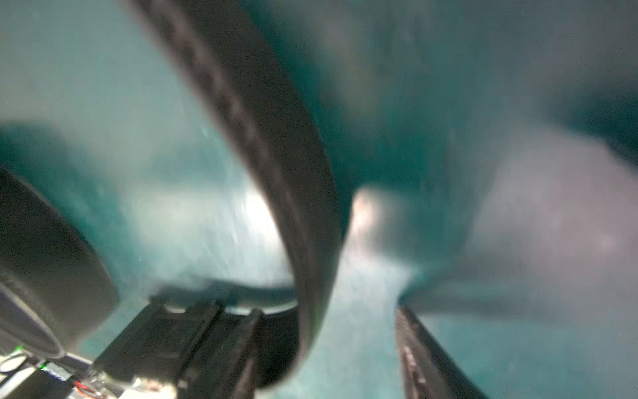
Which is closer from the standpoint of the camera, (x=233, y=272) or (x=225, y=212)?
(x=225, y=212)

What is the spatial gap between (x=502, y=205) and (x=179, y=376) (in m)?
0.15

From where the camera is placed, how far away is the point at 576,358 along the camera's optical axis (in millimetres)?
87

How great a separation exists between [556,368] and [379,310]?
0.07 meters

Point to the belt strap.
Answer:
(276, 173)

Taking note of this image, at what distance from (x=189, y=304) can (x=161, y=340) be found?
0.03 metres

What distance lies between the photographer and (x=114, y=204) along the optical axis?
120mm

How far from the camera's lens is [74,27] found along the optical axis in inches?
3.09

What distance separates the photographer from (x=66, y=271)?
138 mm

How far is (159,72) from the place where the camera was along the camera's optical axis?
0.253ft

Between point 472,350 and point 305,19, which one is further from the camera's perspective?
point 472,350

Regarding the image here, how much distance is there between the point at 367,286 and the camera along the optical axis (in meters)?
0.10

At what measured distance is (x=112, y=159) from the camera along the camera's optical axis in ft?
0.34

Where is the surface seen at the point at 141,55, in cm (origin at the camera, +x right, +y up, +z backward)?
(-6.2, 4.5, -7.6)

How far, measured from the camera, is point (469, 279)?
83mm

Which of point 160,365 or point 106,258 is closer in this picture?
point 160,365

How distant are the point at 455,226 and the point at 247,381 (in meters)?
0.09

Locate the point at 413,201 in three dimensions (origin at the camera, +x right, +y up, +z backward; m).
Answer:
(0.030, -0.002, -0.075)
